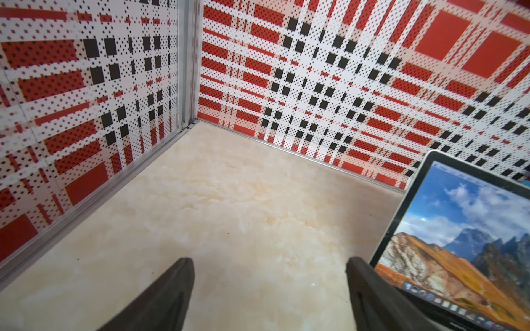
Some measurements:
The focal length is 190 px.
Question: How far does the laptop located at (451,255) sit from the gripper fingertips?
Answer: Approximately 30 centimetres.

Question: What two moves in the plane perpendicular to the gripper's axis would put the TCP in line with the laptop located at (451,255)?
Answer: Right by 25 centimetres, then down by 13 centimetres.

